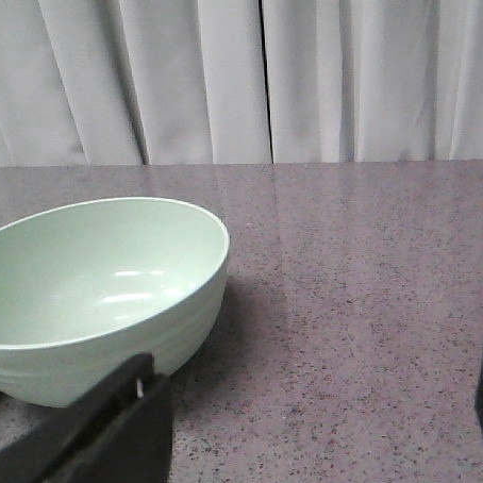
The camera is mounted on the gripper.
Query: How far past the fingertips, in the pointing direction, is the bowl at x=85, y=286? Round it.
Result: 32cm
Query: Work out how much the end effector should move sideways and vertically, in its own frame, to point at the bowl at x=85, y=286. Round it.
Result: Left: 20cm / down: 13cm
